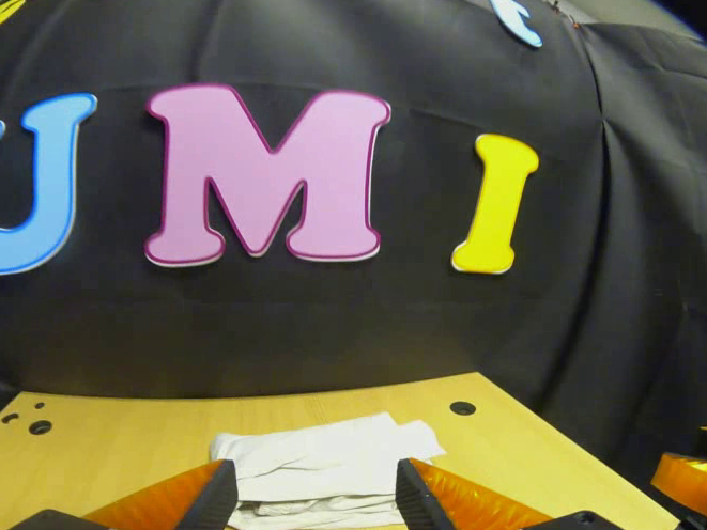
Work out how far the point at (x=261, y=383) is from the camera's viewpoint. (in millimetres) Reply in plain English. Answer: From the viewpoint of this photo, the point at (x=261, y=383) is 564 millimetres away.
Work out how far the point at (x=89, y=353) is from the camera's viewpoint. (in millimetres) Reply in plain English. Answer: From the viewpoint of this photo, the point at (x=89, y=353) is 450 millimetres away.
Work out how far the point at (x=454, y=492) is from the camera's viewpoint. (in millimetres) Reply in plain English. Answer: From the viewpoint of this photo, the point at (x=454, y=492) is 97 millimetres away.
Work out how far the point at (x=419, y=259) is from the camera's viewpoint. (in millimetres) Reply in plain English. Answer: From the viewpoint of this photo, the point at (x=419, y=259) is 577 millimetres away.
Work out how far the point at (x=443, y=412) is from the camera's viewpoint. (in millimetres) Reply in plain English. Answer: From the viewpoint of this photo, the point at (x=443, y=412) is 586 millimetres away.
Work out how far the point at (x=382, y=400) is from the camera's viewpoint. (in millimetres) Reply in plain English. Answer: From the viewpoint of this photo, the point at (x=382, y=400) is 614 millimetres away.
